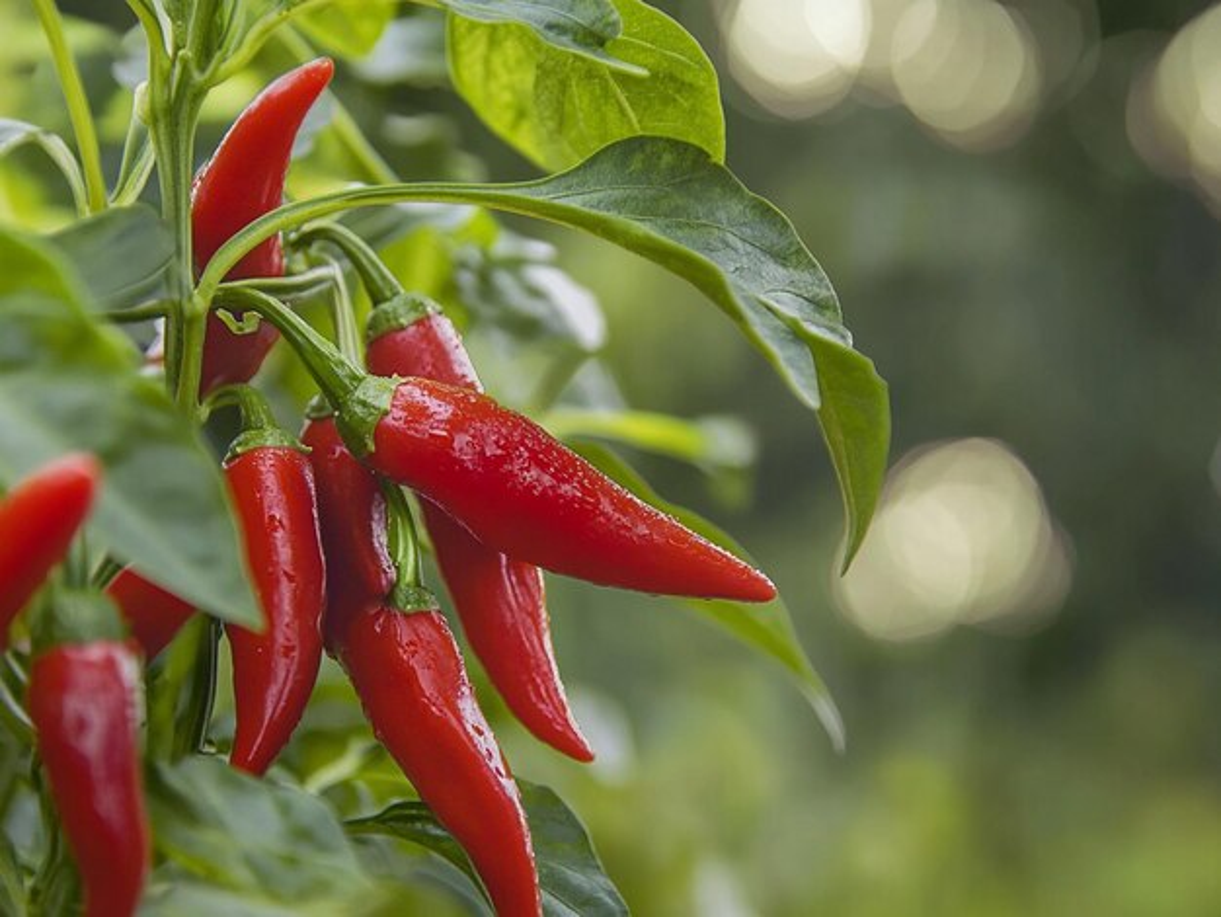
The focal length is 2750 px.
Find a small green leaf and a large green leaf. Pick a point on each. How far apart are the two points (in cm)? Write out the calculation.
Small green leaf: at (734, 615), depth ≈ 46.4 cm
Large green leaf: at (705, 254), depth ≈ 37.6 cm
Gap in the image plane ≈ 5.5 cm
Depth gap = 46.4 - 37.6 = 8.8 cm
Distance = √(gap in the image plane² + depth gap²) = √(5.5² + 8.8²) = 10.4 cm
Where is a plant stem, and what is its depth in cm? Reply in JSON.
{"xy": [178, 221], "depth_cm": 37.6}
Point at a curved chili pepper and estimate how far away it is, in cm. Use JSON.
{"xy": [512, 480], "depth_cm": 38.3}
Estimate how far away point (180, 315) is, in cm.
37.6
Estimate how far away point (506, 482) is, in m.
0.383
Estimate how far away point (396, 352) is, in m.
0.415
